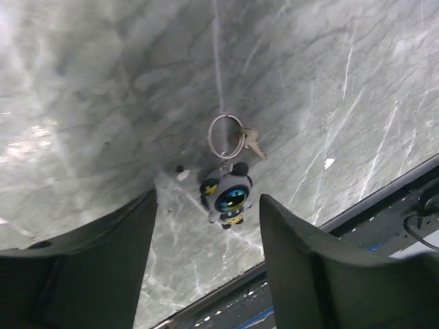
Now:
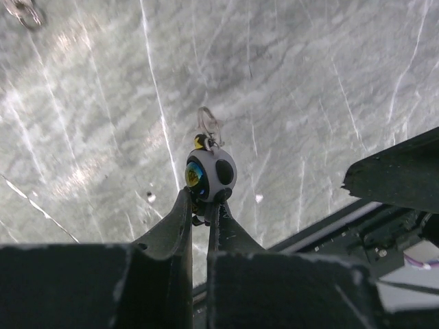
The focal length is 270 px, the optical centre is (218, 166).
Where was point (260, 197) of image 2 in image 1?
[331, 161]
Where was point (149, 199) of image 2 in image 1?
[179, 177]
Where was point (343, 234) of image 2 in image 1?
[404, 199]
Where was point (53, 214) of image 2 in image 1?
[13, 216]
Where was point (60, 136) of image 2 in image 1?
[3, 61]
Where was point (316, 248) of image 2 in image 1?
[371, 218]
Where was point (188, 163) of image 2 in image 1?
moved
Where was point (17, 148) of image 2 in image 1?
out of view
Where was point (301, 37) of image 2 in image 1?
out of view
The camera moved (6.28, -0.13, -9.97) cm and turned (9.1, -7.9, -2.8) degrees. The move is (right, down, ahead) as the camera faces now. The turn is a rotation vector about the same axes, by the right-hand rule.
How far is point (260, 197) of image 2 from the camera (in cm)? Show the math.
Match in image 1: (331, 161)
Lens distortion: small
Without the rotation = (331, 161) rotated by (-9.1, 7.9, 2.8) degrees = (379, 212)
Parallax in x = 379 − 260 = 119 px
Pixels from centre = 379 − 218 = 161 px
Depth = (focal length × move right − pixels from centre × move ahead) ÷ parallax = (270 × 6.28 − 161 × (-9.97)) ÷ 119 = (1695.6 − (-1605.17)) ÷ 119 = 3300.77 ÷ 119 = 27.7 cm
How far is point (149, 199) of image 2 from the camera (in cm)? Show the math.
Match in image 1: (179, 177)
Lens distortion: small
Without the rotation = (179, 177) rotated by (-9.1, 7.9, 2.8) degrees = (215, 219)
Parallax in x = 215 − 149 = 66 px
Pixels from centre = 215 − 218 = -3 px
Depth = (focal length × move right − pixels from centre × move ahead) ÷ parallax = (270 × 6.28 − (-3) × (-9.97)) ÷ 66 = (1695.6 − 29.91) ÷ 66 = 1665.69 ÷ 66 = 25.2 cm
